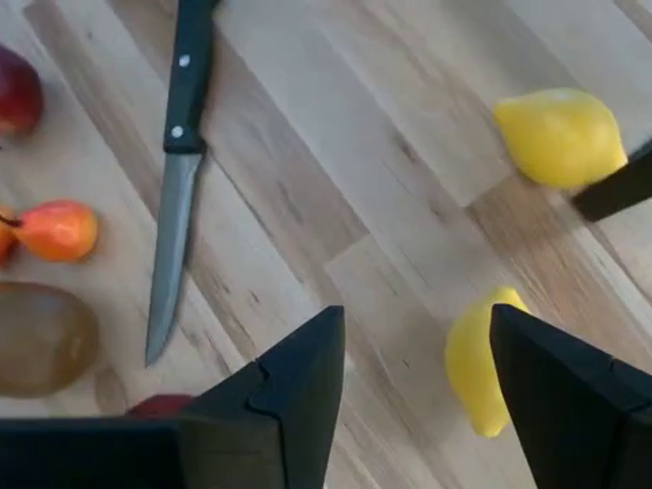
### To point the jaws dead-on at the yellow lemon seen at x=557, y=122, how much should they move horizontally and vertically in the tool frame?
right: 6.5 centimetres, then up: 3.9 centimetres

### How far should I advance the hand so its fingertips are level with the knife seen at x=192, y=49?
16.0 centimetres

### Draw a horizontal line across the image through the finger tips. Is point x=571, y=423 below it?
yes

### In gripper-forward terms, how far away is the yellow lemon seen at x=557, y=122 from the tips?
10.4 centimetres

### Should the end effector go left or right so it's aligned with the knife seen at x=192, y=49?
left

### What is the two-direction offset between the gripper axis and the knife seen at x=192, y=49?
left: 11.4 centimetres, then up: 7.2 centimetres

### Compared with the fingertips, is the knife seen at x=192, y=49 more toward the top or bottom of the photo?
top

